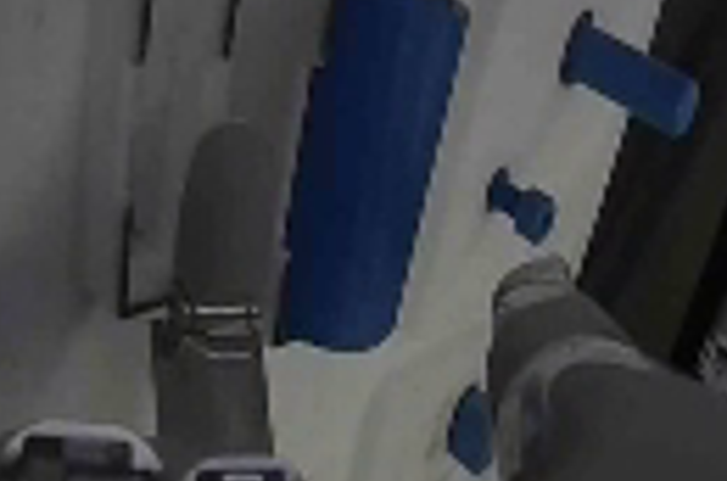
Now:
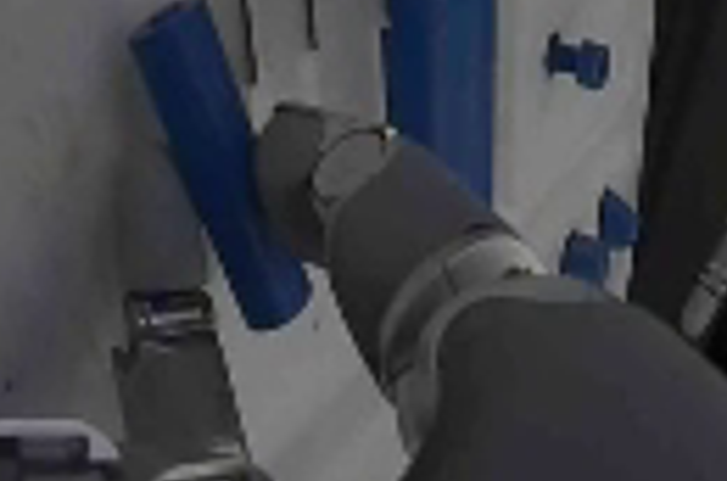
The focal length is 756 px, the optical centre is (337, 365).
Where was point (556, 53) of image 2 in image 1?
[500, 189]
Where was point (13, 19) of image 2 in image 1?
out of view
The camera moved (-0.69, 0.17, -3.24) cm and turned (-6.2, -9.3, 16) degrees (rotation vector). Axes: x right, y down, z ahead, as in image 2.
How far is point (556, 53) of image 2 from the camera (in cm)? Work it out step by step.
Same point in image 1: (500, 189)
Lens distortion: too large to triangulate
Depth ≈ 24.6 cm
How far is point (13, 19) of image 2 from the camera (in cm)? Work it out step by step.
Same point in image 1: out of view, so can't triangulate
Depth ≈ 11.5 cm
